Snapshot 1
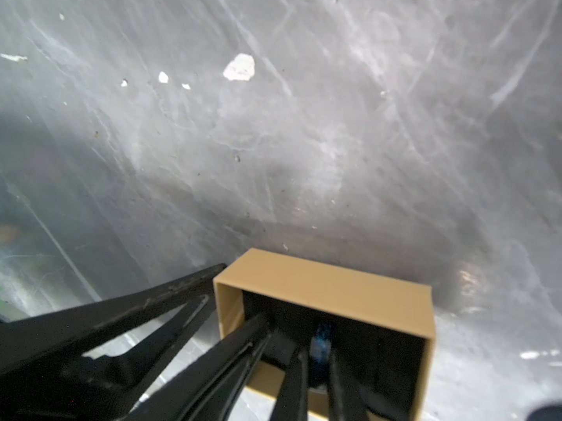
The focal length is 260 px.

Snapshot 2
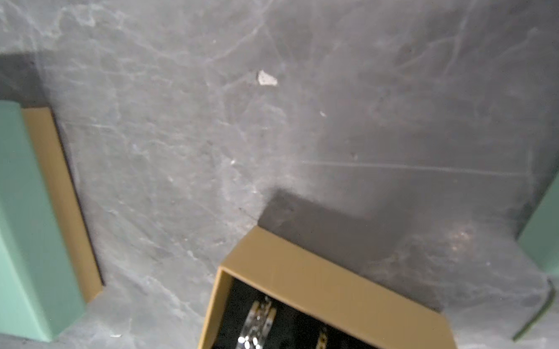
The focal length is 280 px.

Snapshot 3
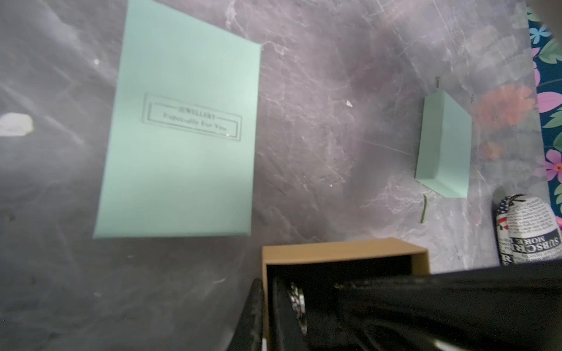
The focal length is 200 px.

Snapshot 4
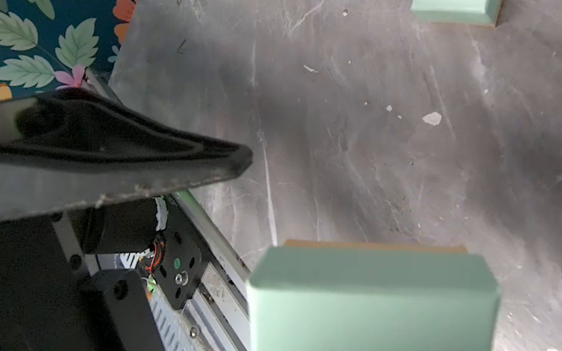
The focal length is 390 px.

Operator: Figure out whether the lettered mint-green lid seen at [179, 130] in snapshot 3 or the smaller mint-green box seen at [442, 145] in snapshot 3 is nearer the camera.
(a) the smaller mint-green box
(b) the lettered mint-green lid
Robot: b
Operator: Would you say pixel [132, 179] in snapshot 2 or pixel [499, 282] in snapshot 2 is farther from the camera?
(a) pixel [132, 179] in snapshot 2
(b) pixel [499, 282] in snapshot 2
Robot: a
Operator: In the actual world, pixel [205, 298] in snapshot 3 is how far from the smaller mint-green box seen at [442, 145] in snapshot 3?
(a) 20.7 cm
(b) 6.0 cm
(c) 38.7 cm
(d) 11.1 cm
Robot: a
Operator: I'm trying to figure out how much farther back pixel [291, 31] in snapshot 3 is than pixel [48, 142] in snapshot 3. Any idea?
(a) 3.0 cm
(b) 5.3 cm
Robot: b
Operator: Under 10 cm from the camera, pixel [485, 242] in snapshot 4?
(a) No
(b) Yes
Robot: a
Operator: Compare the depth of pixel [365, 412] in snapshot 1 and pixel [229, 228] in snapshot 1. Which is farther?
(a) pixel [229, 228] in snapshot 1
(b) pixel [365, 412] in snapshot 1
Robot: a
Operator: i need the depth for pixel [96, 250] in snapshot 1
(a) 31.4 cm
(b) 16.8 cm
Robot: b
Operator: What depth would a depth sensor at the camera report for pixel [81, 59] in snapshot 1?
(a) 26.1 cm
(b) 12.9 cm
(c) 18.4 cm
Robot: b
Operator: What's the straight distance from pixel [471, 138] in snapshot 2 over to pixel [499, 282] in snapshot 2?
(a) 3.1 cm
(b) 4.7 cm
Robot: b
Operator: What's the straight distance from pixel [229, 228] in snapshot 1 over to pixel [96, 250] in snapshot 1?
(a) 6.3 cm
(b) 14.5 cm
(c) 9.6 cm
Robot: c
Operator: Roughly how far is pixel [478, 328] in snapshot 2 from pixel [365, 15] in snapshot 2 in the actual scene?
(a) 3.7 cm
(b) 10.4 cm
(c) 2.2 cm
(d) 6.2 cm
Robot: b
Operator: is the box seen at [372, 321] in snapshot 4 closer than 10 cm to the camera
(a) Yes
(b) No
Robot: a
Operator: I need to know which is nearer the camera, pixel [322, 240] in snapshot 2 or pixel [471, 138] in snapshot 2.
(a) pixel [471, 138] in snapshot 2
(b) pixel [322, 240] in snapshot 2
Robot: a
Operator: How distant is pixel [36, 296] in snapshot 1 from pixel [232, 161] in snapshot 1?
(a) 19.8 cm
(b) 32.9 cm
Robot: a
